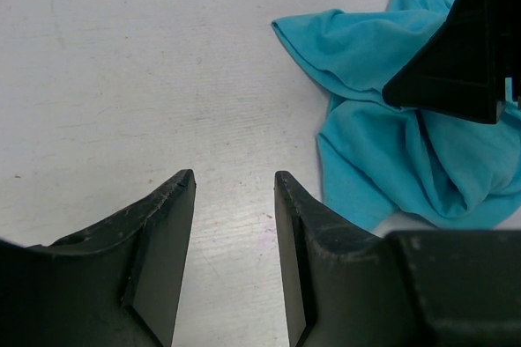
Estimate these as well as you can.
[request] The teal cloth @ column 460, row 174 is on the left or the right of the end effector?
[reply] Right.
